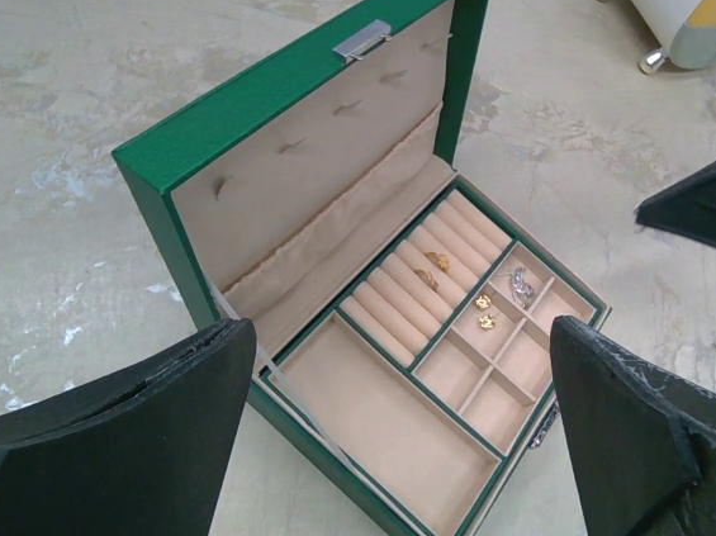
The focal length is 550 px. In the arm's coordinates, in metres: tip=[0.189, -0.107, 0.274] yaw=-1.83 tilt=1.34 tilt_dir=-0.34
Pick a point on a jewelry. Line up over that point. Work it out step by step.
Jewelry: at (437, 257)
Going straight down, the gripper lands at: (305, 440)
Error right in the image ≈ 0.082 m
Error up in the image ≈ 0.129 m
Image right, in the arm's axes = (cos(yaw), sin(yaw)) = (cos(-1.83), sin(-1.83)) = (-0.256, -0.967)
Image up, in the arm's axes = (-sin(yaw), cos(yaw)) = (0.967, -0.256)
Move = error right × image right + error up × image up = 0.082 × (-0.256, -0.967) + 0.129 × (0.967, -0.256) = (0.104, -0.112) m
Target = tip + move = (0.189, -0.107) + (0.104, -0.112) = (0.293, -0.219) m
Distance to move = √(0.104² + (-0.112)²) = 0.153 m
Lined up before moving (within 0.02 m)? 0.153 ≥ 0.02, so no
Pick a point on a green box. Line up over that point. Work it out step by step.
Green box: at (288, 212)
Going straight down, the gripper lands at: (305, 440)
Error right in the image ≈ -0.031 m
Error up in the image ≈ 0.108 m
Image right, in the arm's axes = (cos(yaw), sin(yaw)) = (cos(-1.83), sin(-1.83)) = (-0.256, -0.967)
Image up, in the arm's axes = (-sin(yaw), cos(yaw)) = (0.967, -0.256)
Move = error right × image right + error up × image up = -0.031 × (-0.256, -0.967) + 0.108 × (0.967, -0.256) = (0.112, 0.002) m
Target = tip + move = (0.189, -0.107) + (0.112, 0.002) = (0.301, -0.105) m
Distance to move = √(0.112² + 0.002²) = 0.112 m
Lined up before moving (within 0.02 m)? 0.112 ≥ 0.02, so no
